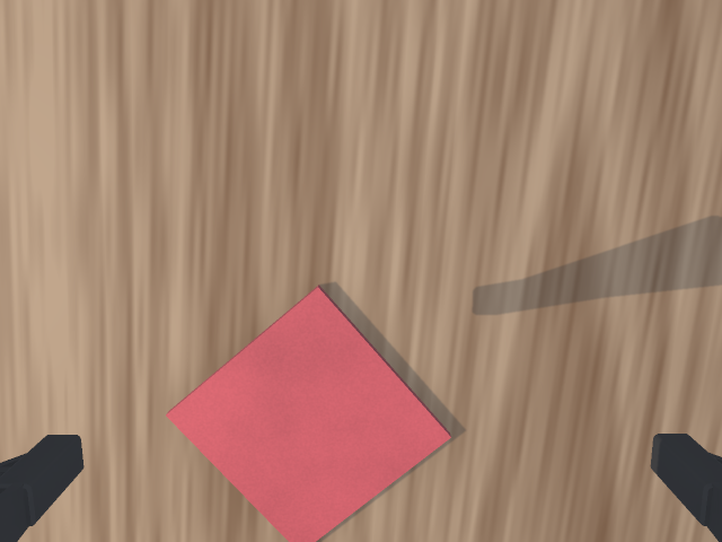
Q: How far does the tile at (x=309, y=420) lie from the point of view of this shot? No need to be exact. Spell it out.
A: seventeen centimetres
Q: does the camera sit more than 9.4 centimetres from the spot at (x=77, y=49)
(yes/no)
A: yes
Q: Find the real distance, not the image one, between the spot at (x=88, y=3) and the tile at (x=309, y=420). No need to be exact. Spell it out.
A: twelve centimetres
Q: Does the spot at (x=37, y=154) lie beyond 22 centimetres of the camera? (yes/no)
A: no
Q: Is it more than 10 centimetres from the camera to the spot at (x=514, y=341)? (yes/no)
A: yes
